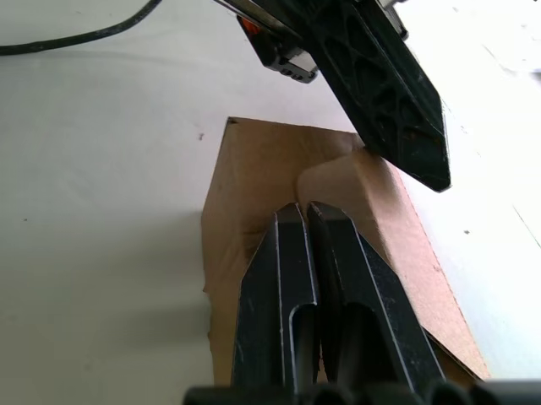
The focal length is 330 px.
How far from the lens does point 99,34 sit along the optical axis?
0.674 ft

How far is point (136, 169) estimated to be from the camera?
0.540 ft

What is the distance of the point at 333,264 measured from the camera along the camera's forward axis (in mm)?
67

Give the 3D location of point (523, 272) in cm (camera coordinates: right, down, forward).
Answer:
(16.1, 4.6, 21.0)

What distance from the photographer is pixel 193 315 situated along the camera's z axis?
0.135 metres

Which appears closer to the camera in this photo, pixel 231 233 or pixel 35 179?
pixel 231 233

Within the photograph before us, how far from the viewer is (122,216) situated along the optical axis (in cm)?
15.0

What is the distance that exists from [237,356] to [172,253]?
0.101m

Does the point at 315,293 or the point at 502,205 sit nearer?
the point at 315,293

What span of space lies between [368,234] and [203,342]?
80mm

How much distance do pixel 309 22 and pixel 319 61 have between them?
1.3 cm

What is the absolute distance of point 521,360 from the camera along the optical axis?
0.564 feet

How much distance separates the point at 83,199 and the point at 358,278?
5.28 inches

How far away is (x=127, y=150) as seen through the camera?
0.169 m

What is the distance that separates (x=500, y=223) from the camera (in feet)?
0.753

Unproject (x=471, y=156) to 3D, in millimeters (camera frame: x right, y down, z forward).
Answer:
(160, -36, 264)

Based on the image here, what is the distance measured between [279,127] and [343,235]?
0.059 meters

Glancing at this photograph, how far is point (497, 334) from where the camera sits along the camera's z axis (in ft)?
0.581

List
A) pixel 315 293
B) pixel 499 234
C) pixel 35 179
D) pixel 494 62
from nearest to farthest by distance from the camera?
1. pixel 315 293
2. pixel 35 179
3. pixel 499 234
4. pixel 494 62

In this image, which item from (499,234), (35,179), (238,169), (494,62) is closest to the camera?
(238,169)

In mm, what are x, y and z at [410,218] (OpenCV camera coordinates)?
(46, 6, 110)

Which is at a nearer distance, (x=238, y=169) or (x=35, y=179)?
(x=238, y=169)

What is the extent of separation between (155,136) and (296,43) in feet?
0.316
